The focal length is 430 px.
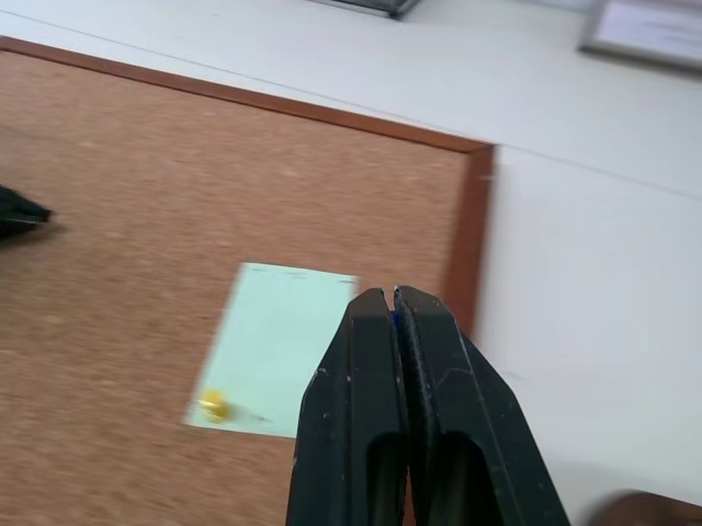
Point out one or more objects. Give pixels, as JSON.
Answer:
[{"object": "blue pushpin", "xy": [393, 319]}]

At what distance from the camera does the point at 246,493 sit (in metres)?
0.13

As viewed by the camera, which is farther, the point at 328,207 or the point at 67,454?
the point at 328,207

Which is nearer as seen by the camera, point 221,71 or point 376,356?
point 376,356

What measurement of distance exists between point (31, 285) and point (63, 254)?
19 mm

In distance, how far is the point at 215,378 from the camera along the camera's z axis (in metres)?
0.16

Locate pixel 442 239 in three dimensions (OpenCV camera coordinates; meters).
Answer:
(0.050, -0.012, 0.219)

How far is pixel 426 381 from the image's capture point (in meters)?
0.07

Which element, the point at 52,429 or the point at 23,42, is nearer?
the point at 52,429

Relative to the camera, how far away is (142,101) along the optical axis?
294 millimetres

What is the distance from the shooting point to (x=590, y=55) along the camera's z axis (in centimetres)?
46.2

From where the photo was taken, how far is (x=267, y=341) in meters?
0.17

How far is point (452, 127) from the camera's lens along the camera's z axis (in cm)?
31.9

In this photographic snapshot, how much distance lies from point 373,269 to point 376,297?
0.11 m

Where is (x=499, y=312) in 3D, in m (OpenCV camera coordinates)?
(0.073, 0.023, 0.200)

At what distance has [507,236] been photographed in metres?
0.24

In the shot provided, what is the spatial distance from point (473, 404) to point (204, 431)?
11.1cm

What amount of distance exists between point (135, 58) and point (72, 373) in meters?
0.30
